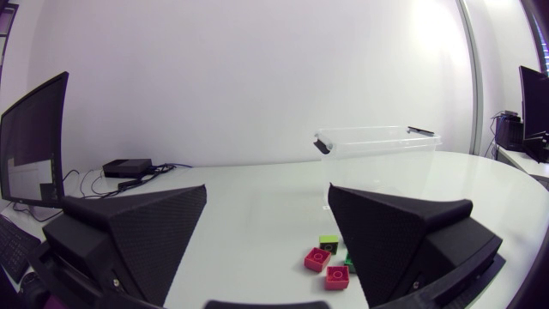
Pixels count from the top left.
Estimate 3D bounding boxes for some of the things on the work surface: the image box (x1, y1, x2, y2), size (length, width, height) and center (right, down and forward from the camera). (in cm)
red toy brick: [325, 266, 349, 290]; [3.3, 3.0, 2.3]; [9.1, 18.2, 22.9] cm
lime green toy brick: [319, 235, 339, 255]; [3.0, 1.1, 3.2]; [9.2, 15.8, 29.6] cm

